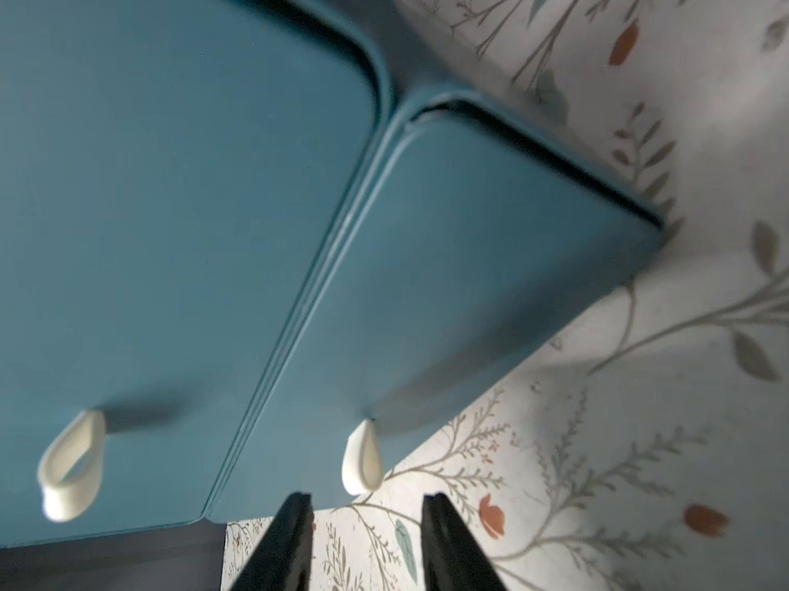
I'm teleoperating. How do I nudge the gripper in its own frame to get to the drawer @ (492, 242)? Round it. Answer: 2 cm to the right, then 7 cm up, then 1 cm forward
